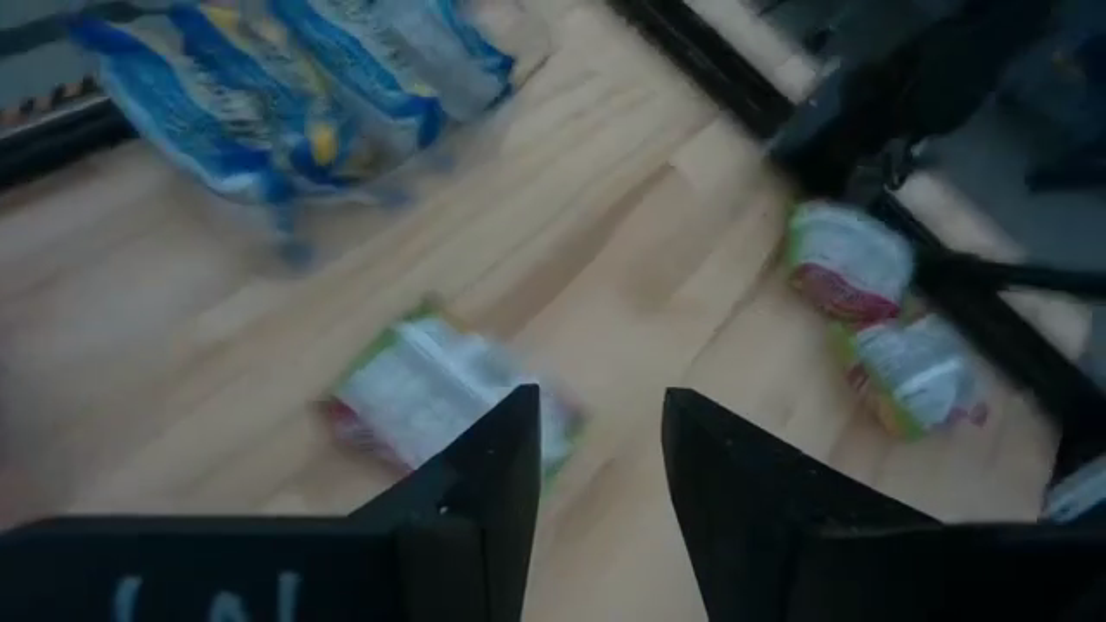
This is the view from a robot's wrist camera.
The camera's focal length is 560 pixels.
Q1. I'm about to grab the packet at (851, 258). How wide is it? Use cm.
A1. Around 11.7 centimetres.

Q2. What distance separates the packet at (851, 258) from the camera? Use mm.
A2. Around 511 millimetres.

